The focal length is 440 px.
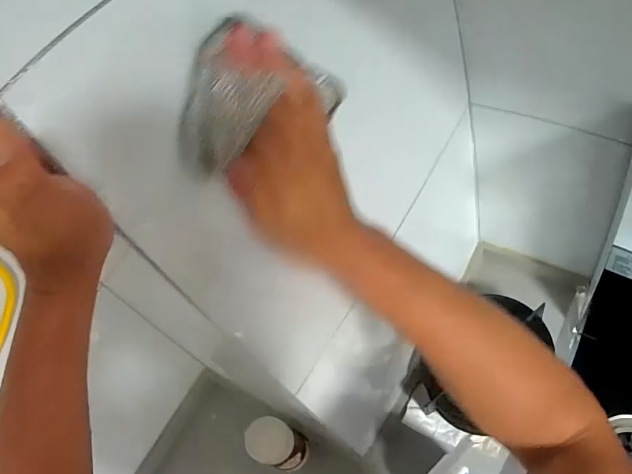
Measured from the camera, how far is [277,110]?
0.965 feet

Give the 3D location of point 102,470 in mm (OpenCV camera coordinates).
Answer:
(-471, 501, 781)

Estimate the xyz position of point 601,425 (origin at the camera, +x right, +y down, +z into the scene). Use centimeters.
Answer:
(22.6, 13.4, 26.5)

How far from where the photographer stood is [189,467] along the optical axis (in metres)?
0.827

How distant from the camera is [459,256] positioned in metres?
0.887

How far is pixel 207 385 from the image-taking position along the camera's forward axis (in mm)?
931

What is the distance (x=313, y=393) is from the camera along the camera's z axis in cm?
49.7

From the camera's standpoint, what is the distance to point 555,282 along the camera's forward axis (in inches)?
33.18

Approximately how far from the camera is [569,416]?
0.279 metres

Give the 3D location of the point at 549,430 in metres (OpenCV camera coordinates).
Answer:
(0.184, 0.141, 0.280)

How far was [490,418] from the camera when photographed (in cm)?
30.9

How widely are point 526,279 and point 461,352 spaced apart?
649 mm

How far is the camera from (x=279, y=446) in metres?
0.713
